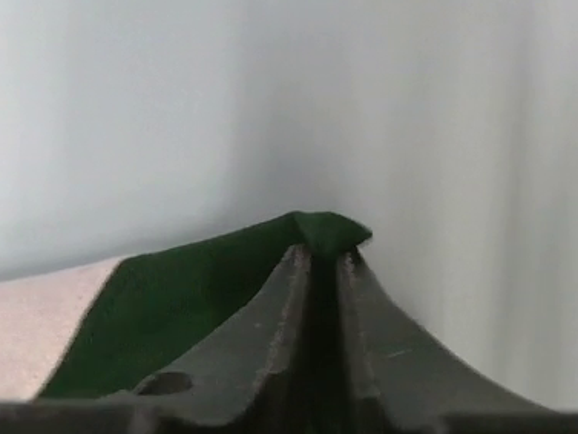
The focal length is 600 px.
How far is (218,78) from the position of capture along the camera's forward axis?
220 millimetres

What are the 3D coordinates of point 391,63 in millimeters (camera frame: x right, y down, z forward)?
(37, -54, 215)

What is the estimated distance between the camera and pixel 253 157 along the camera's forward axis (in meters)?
0.216

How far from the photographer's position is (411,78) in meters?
0.215

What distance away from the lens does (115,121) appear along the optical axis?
0.723 feet

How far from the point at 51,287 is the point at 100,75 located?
0.078 m

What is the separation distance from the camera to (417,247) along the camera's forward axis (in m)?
0.204

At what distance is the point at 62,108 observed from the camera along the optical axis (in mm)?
221

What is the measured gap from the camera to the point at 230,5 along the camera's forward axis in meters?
0.212

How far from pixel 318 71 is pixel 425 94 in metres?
0.040

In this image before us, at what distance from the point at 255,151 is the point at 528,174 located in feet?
0.325

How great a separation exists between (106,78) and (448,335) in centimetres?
15.2

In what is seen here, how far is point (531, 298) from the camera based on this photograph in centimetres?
19.7

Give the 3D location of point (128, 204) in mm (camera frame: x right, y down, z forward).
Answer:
(-56, -4, 212)

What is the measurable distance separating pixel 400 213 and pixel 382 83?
0.048 m

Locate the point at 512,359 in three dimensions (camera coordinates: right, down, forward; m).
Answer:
(0.076, 0.048, 0.192)

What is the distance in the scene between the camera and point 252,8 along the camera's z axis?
0.212 meters

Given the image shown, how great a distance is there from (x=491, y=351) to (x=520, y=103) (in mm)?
92
